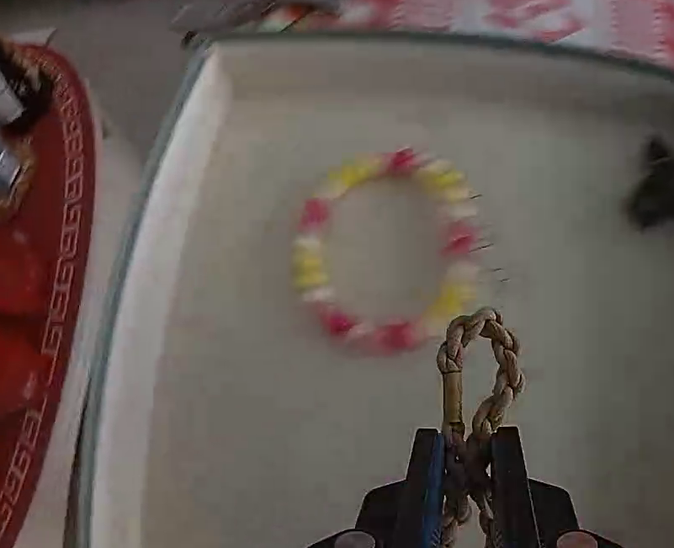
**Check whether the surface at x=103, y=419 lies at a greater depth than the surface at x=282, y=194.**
No.

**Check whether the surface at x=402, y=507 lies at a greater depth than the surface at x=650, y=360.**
No.

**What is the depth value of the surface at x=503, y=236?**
Roughly 171 mm from the viewpoint.

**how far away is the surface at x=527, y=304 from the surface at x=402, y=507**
Best guess: 95 mm.

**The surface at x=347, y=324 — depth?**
I'd say 168 mm.

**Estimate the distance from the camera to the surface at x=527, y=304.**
Around 162 mm.

